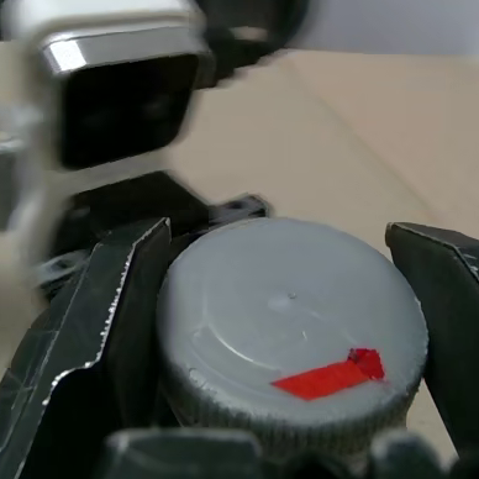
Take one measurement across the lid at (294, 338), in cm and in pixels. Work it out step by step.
Physical size ~ 4.3 cm
Edge pixels: (161, 292), (418, 382)
Size in pixels = sqrt((418 - 161)**2 + (382 - 292)**2) = 272 px
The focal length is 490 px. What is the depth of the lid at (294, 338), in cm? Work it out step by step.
Depth = focal length * physical size / size in pixels = 490 * 4.3 / 272 = 7.7 cm
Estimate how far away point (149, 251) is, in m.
0.083
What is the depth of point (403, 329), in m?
0.077
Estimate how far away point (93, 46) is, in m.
0.115
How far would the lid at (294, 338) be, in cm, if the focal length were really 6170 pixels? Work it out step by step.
Depth = focal length * physical size / size in pixels = 6170 * 4.3 / 272 = 97.5 cm
